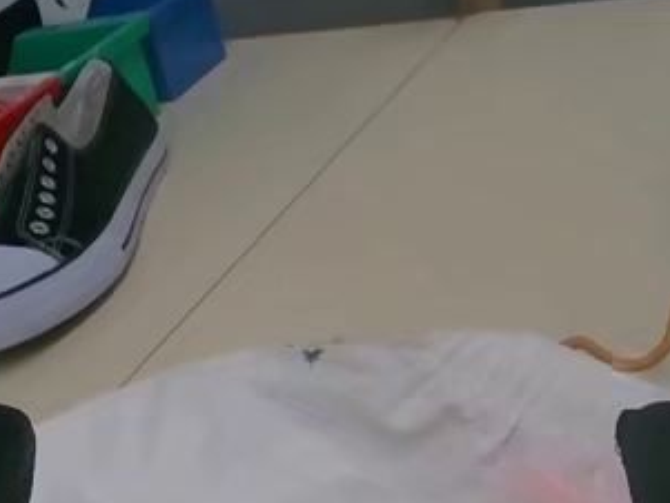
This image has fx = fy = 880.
From where the camera is, is point (328, 174) the more distant one compared to point (388, 499)? Write 1 for yes and 0 for no.
Answer:
1
Work out how far point (408, 470) is from the camera's viewpoint. (in centimeters) No need to be exact.
Answer:
30
depth of point (323, 377)
(in centimeters) No need to be exact.
Answer:
35
What distance separates point (181, 232) from the camera in centimeters? No need to be exact.
Answer:
55
How far do you reckon point (181, 232) is from point (328, 174) in centimeters? No need to be exact.
Answer:
10
